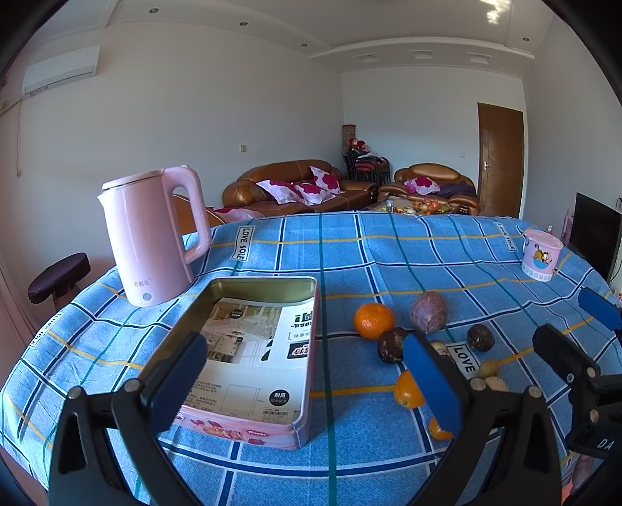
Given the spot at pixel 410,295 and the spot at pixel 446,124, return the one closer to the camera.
the spot at pixel 410,295

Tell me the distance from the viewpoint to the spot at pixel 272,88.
258.5 cm

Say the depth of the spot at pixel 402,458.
12.7 cm

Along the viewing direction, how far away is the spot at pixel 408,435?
14.5 cm

